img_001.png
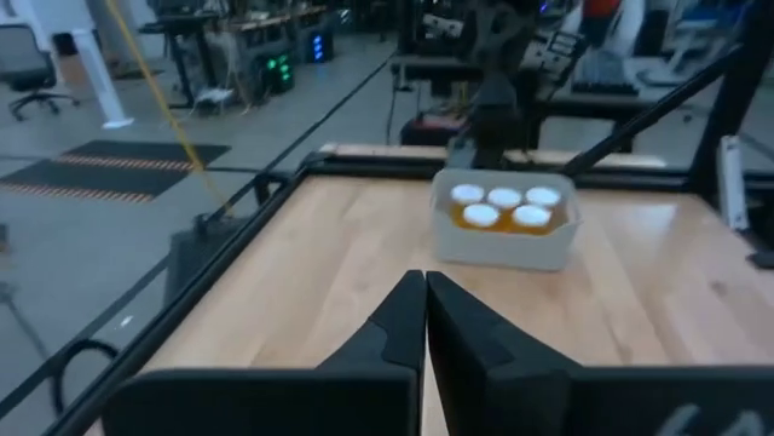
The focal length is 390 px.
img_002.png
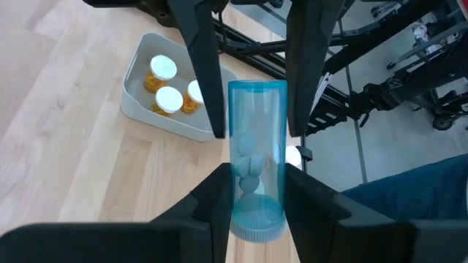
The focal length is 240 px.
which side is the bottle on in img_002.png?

left

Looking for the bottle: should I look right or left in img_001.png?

right

